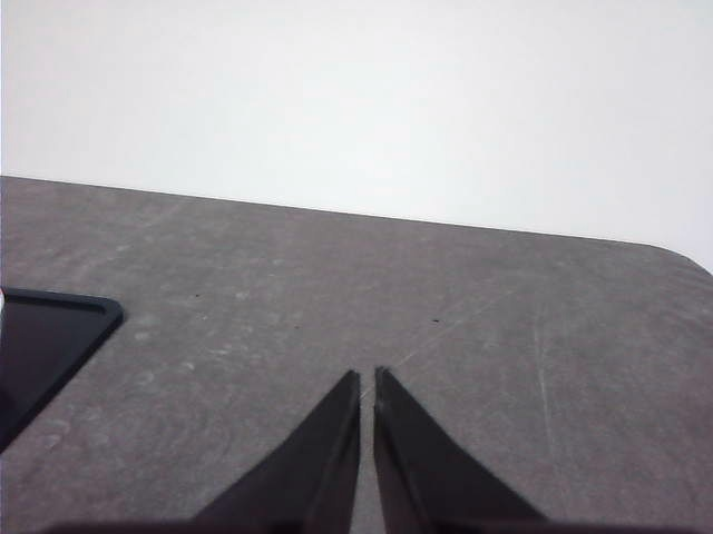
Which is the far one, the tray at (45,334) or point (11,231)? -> Point (11,231).
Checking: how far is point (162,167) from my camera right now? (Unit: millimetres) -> 719 mm.
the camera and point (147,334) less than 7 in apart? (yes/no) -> No.
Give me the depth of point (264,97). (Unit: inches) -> 26.4 in.
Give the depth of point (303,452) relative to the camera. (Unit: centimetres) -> 8.4 cm.
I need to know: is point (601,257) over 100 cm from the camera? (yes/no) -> No.
